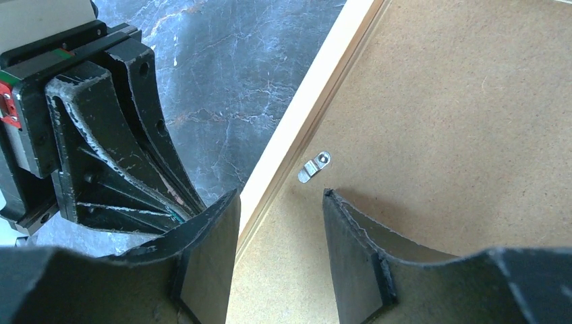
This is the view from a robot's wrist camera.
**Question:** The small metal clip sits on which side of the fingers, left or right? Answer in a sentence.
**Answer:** Relative to my fingers, the small metal clip is on my right.

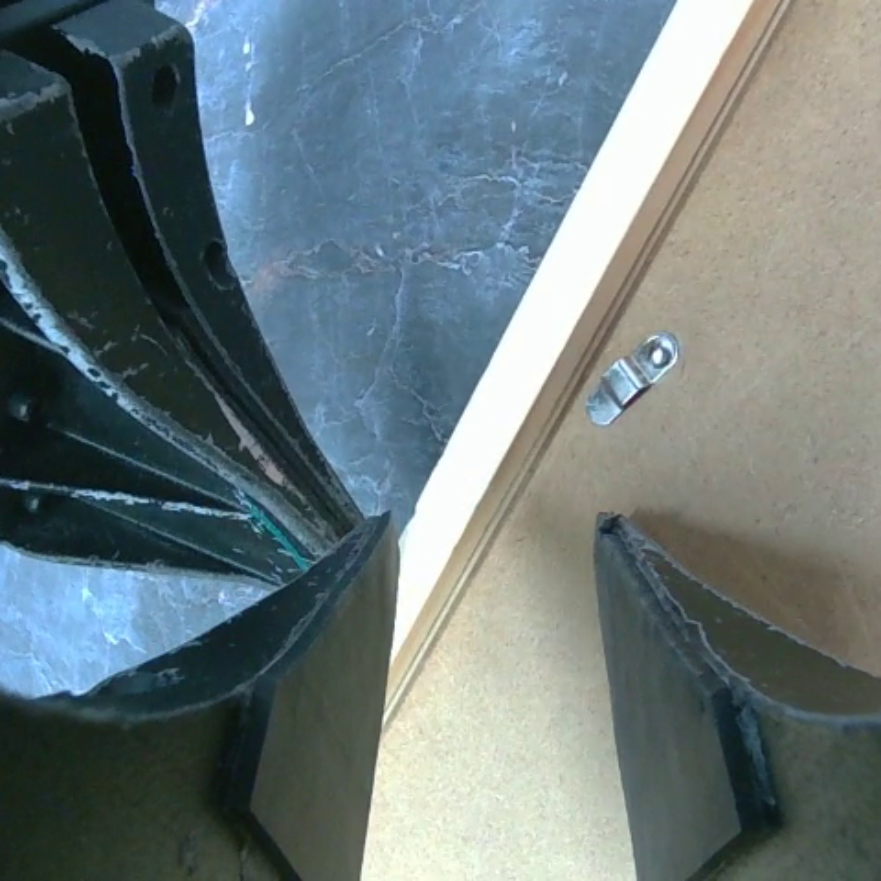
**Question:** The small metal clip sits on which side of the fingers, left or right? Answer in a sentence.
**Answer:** Relative to my fingers, the small metal clip is on my right.

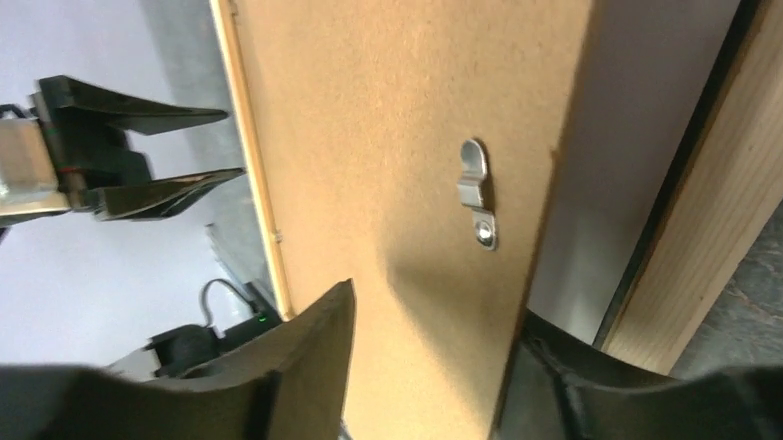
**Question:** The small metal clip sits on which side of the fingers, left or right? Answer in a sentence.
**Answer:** Relative to my fingers, the small metal clip is on my right.

